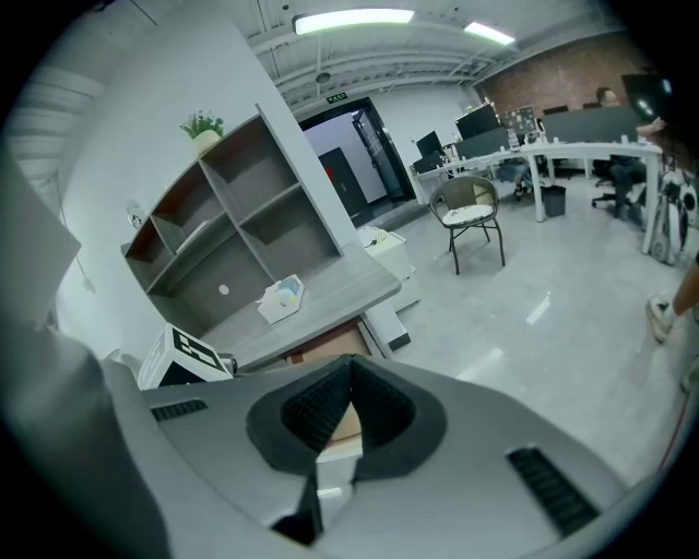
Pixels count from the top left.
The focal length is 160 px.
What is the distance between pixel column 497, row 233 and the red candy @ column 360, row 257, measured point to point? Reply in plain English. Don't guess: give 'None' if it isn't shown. None
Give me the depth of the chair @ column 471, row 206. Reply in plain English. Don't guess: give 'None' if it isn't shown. The picture puts the chair @ column 471, row 206 at a depth of 113.3 centimetres.
